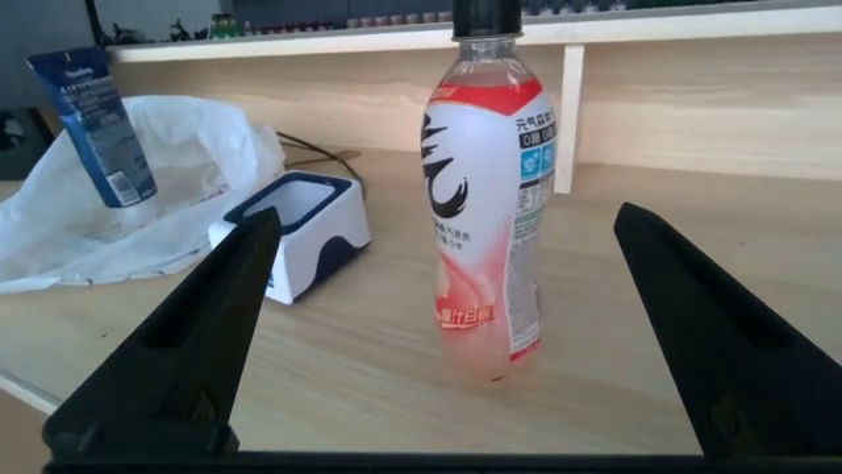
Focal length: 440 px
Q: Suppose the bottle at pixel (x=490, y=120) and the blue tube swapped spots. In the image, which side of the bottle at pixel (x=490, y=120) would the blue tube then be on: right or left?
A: Right.
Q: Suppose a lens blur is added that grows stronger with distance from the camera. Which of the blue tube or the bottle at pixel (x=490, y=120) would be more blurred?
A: The blue tube.
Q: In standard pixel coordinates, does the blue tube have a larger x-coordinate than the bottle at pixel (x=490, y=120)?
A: No.
